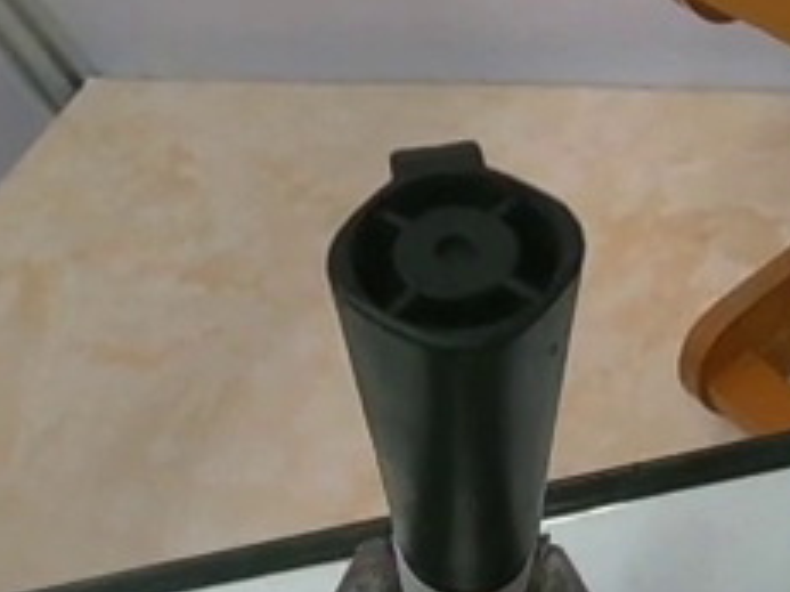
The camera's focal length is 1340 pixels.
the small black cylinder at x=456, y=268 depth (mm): 75
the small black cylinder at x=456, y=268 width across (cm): 1.3
